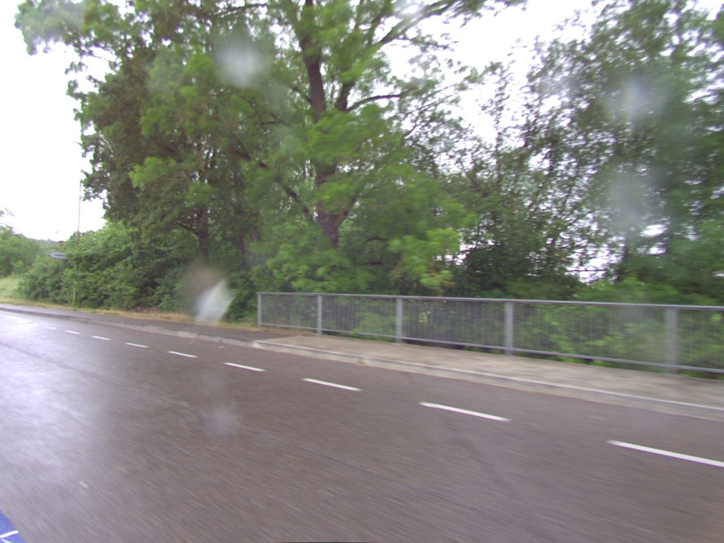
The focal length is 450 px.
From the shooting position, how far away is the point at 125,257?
20.8 metres

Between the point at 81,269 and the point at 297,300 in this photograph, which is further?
the point at 81,269

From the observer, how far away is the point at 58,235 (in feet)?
92.0

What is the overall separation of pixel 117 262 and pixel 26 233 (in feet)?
157

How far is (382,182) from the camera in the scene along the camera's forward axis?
11.2 meters

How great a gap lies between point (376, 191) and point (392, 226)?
1.40m

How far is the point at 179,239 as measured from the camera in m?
21.6

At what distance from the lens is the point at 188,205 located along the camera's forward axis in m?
14.4

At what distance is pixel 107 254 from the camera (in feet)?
68.4

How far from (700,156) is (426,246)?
267 inches

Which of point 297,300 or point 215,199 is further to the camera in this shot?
point 215,199

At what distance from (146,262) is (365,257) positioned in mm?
12620

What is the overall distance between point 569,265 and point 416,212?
15.2ft

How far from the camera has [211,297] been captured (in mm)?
17236

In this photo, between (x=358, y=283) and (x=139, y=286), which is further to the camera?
(x=139, y=286)

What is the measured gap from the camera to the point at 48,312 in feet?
64.2

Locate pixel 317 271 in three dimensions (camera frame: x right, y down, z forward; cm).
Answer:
(-124, 1, 1244)

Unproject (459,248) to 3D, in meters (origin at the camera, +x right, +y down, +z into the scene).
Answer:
(2.17, -0.50, 10.21)

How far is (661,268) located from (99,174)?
18824 millimetres

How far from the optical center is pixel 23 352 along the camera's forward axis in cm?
897

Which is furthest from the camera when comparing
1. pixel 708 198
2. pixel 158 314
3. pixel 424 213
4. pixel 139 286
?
pixel 139 286

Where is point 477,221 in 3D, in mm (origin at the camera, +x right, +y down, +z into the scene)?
(2889, -1235, 11556)

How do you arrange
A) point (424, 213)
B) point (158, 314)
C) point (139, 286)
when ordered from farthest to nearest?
point (139, 286), point (158, 314), point (424, 213)
